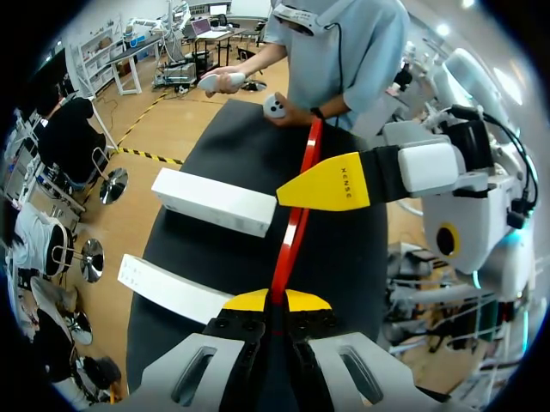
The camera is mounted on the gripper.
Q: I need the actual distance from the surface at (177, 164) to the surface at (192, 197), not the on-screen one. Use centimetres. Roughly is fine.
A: Around 128 cm.
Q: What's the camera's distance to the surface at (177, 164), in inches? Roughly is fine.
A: Around 53 in.
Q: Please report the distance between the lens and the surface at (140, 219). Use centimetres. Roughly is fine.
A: Around 111 cm.
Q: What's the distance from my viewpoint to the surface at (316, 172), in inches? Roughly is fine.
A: Around 3 in.
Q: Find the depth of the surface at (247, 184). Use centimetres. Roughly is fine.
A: Around 50 cm.
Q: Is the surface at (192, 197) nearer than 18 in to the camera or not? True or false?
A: True.
